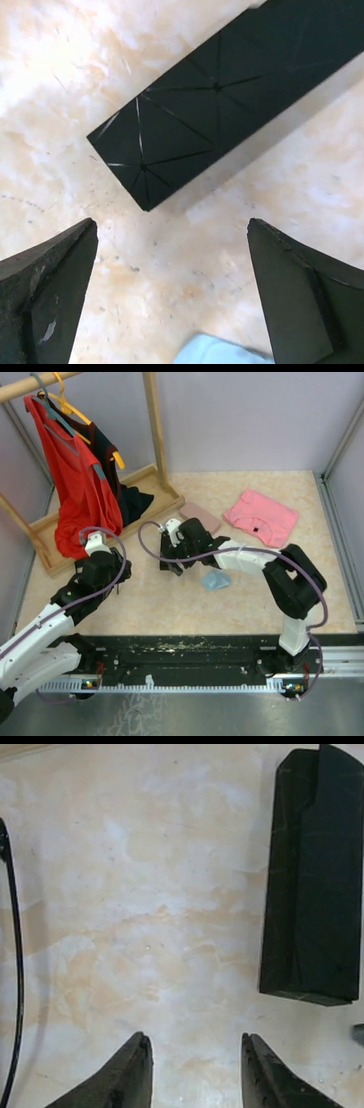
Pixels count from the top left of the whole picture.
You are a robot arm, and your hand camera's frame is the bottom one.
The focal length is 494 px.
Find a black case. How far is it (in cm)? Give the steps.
Location: (314, 870)
Edges: (268, 869), (362, 876)
Span in the image = sqrt((362 - 268)^2 + (876 - 869)^2) = 94 px
Physical span: about 5.8 cm
Depth = focal length * physical span / span in the image = 494 * 5.8 / 94 = 30.5 cm
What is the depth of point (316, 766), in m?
0.31
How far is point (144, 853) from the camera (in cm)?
29.9
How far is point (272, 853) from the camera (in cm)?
31.9
